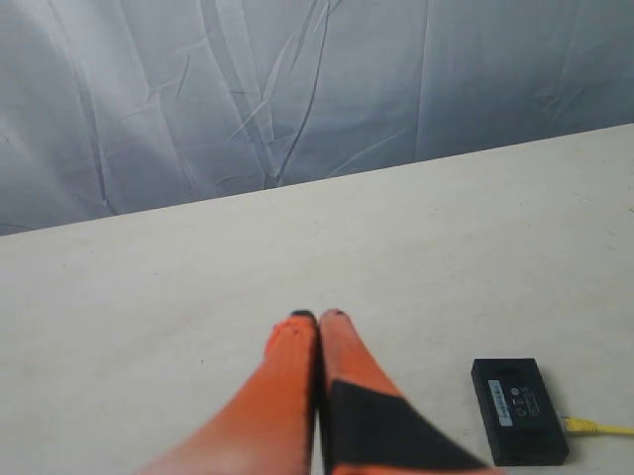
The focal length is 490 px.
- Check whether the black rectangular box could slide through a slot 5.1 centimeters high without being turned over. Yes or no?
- Yes
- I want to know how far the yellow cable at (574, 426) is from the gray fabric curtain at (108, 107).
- 68.0 centimeters
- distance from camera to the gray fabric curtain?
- 71.0 centimeters
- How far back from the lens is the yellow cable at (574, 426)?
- 40.2 centimeters
